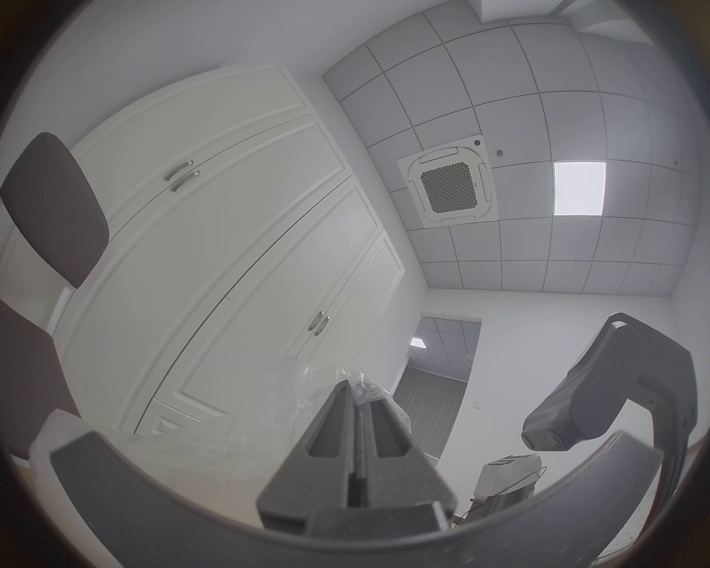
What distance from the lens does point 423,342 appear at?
4929 mm

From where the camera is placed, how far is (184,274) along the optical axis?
47.8 cm

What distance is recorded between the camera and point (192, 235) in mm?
490

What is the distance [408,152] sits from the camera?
5.519 feet

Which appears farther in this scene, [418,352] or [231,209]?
[418,352]

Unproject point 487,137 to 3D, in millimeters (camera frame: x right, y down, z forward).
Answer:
(1126, -1252, 1166)

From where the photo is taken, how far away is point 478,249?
2.13 metres

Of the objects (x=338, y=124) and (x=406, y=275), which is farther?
(x=406, y=275)

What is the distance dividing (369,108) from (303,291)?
75.93 inches

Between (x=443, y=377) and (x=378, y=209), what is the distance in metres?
6.46

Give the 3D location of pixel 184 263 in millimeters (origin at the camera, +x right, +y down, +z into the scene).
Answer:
(-534, -69, 477)

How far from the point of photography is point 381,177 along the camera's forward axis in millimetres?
2093

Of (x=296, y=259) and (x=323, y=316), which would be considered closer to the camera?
(x=296, y=259)

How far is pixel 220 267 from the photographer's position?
1.856 ft

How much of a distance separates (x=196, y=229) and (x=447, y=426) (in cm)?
731.9

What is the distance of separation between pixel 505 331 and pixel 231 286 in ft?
9.23

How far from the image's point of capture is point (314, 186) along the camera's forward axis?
0.82 meters

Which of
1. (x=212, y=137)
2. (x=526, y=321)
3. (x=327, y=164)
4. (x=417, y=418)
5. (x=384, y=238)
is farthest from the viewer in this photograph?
(x=417, y=418)

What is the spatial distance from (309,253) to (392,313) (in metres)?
1.74

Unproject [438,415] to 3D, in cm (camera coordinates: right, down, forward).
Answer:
(275.5, 431.3, 527.5)

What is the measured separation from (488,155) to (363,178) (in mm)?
1245

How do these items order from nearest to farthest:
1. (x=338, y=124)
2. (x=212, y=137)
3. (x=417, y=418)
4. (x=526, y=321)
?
(x=212, y=137), (x=338, y=124), (x=526, y=321), (x=417, y=418)

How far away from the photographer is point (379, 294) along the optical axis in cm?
120.5
